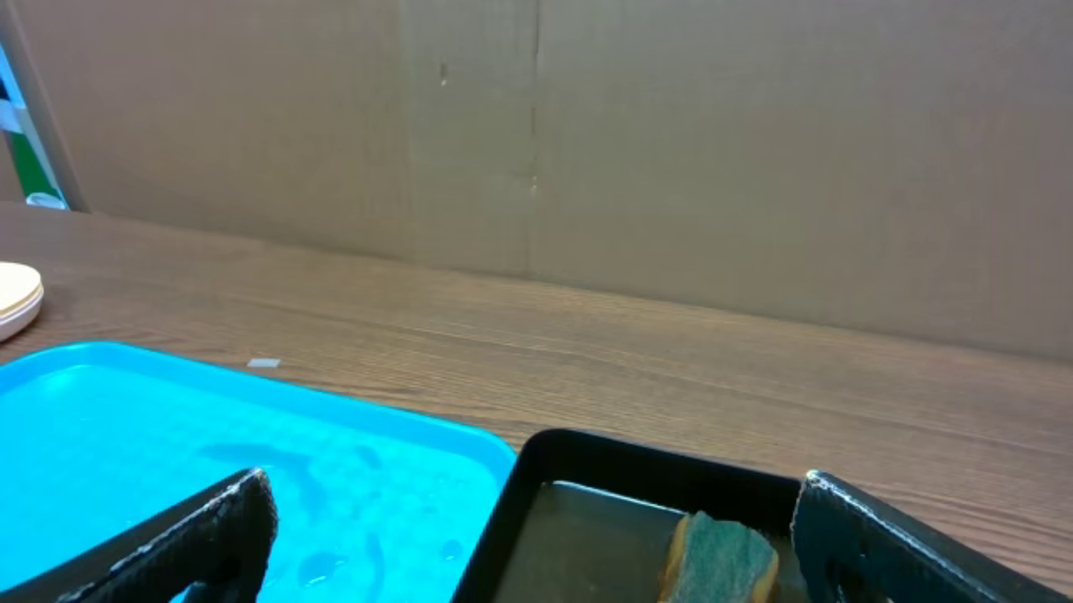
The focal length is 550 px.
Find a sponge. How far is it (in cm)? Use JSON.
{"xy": [721, 568], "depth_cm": 26.5}
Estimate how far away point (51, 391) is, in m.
0.412
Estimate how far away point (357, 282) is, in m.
0.632
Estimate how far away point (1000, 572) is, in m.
0.061
